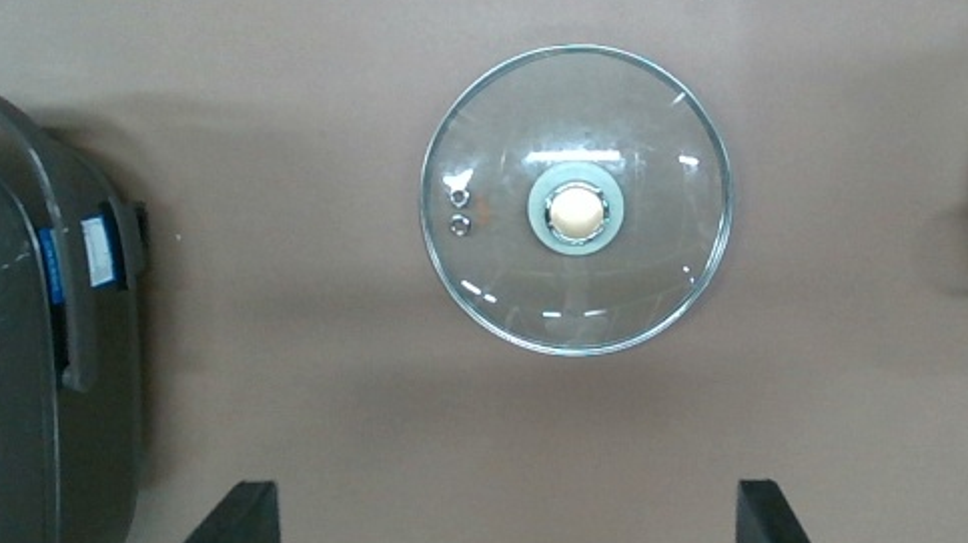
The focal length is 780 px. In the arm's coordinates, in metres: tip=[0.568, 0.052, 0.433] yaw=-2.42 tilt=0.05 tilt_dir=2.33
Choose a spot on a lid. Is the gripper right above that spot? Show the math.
Lid: pixel (576, 203)
Spot straight below the gripper: (544, 217)
Error right in the image ≈ 0.022 m
Error up in the image ≈ 0.011 m
Image right, in the arm's axes = (cos(yaw), sin(yaw)) = (cos(-2.42), sin(-2.42)) = (-0.751, -0.661)
Image up, in the arm's axes = (-sin(yaw), cos(yaw)) = (0.661, -0.751)
Move = error right · image right + error up · image up = 0.022 · (-0.751, -0.661) + 0.011 · (0.661, -0.751) = (-0.009, -0.023) m
Target = tip + move = (0.568, 0.052) + (-0.009, -0.023) = (0.559, 0.029) m
Length of the move = √((-0.009)² + (-0.023)²) = 0.025 m
Lined up (within 0.02 m)? 0.025 ≥ 0.02, so no
